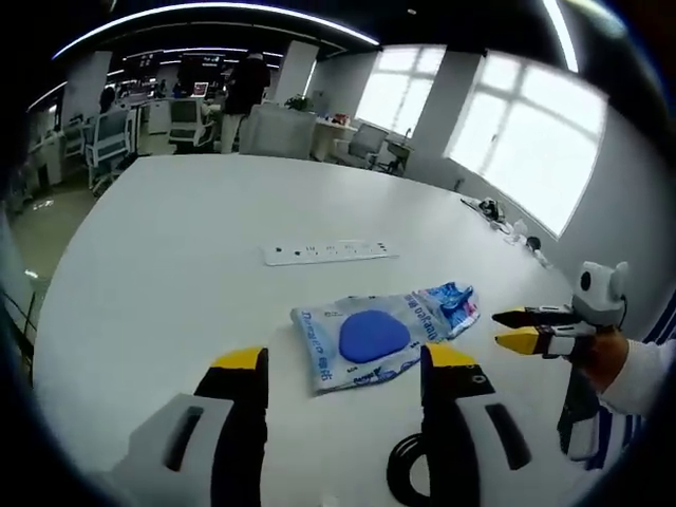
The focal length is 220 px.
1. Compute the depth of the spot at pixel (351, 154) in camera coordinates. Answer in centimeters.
286 centimeters
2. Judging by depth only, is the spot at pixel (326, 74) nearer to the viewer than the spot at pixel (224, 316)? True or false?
false
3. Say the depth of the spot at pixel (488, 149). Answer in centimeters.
197 centimeters
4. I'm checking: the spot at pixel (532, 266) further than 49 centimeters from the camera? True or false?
true
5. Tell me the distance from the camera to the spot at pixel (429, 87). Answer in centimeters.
247 centimeters
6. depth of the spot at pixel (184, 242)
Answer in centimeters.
31 centimeters
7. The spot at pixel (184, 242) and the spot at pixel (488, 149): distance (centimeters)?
280 centimeters
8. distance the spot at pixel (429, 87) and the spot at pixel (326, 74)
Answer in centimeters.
374 centimeters
